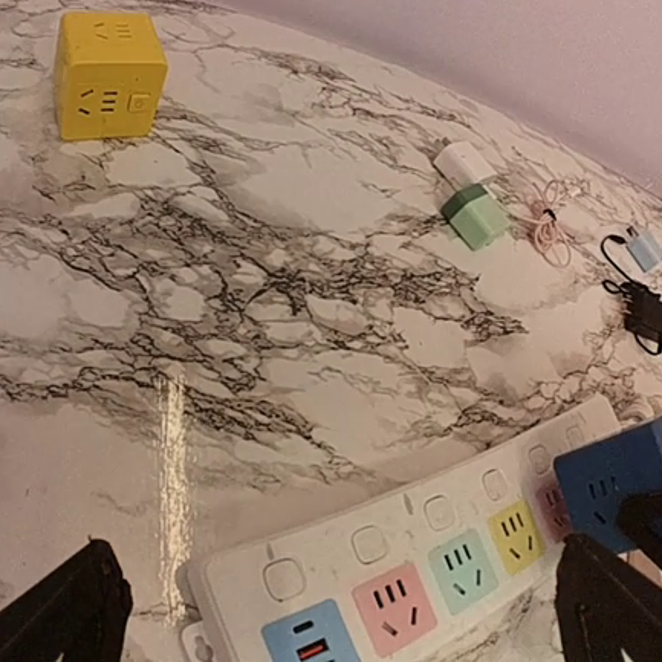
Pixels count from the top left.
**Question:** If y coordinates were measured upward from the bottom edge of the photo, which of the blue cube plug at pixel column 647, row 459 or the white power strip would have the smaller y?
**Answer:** The white power strip.

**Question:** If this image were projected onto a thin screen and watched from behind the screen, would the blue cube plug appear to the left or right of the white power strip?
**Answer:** Left.

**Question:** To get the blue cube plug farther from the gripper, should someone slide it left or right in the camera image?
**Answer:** Right.

